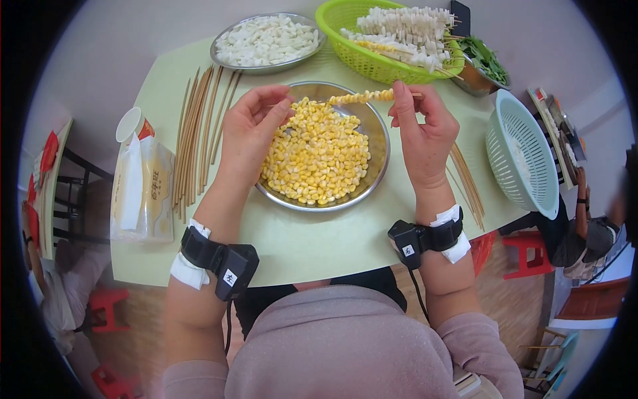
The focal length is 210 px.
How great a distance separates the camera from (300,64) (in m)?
0.35

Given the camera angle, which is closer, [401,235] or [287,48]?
[401,235]

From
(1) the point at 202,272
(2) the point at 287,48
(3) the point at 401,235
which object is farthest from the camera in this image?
(2) the point at 287,48

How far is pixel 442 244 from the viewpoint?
0.23m

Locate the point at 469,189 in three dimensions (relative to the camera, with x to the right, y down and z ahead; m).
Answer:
(0.276, -0.013, 0.335)

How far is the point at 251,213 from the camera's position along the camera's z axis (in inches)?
10.67

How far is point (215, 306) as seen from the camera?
0.19 metres

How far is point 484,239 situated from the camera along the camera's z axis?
101.6 cm

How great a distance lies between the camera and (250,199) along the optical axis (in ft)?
0.90

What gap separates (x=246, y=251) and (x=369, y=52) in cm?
31.9

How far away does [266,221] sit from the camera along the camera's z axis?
10.71 inches

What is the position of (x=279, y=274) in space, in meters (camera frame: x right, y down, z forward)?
(-0.069, 0.108, 0.260)

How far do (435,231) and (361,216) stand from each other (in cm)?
10.8

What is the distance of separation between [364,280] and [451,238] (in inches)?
12.97

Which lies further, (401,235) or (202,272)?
(401,235)

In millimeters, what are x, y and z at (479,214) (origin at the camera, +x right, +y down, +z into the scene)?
(297, 36, 325)

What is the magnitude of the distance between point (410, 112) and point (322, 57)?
0.30m

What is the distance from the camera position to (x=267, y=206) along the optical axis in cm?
27.6

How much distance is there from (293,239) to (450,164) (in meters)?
0.32

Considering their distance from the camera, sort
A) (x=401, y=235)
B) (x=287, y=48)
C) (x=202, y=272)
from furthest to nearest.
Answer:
(x=287, y=48)
(x=401, y=235)
(x=202, y=272)

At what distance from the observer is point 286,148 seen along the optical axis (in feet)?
0.95

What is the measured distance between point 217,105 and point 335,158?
9.31 inches
